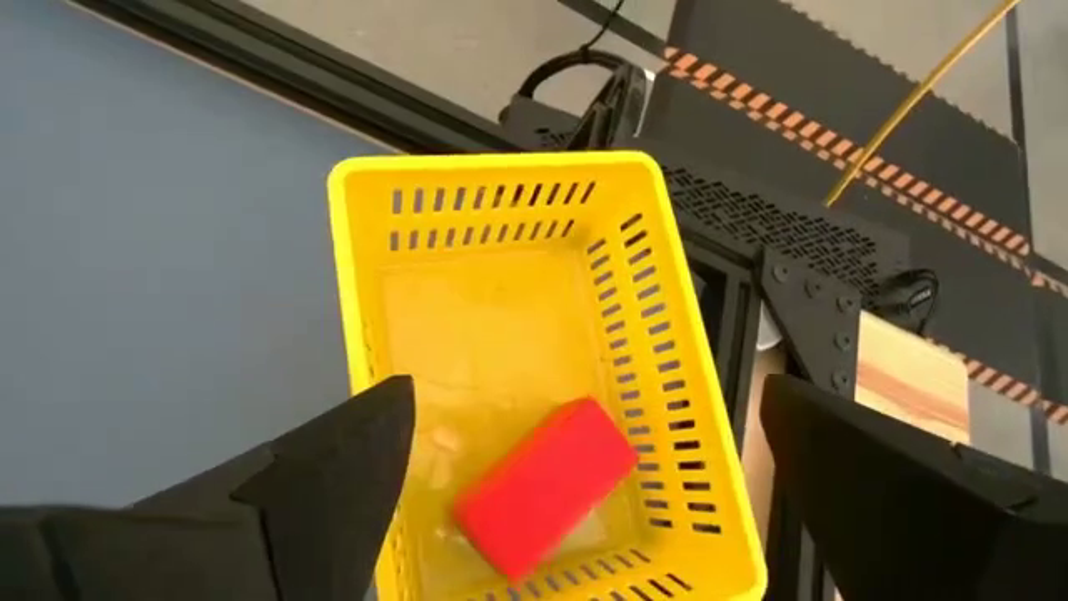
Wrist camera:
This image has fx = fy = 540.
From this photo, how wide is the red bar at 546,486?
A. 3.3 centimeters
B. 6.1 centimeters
A
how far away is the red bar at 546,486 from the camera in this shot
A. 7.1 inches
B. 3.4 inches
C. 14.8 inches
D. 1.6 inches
A
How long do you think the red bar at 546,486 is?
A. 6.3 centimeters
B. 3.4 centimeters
A
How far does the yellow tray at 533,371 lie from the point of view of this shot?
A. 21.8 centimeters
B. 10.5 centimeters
A
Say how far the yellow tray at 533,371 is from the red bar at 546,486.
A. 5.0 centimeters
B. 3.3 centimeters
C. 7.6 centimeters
A
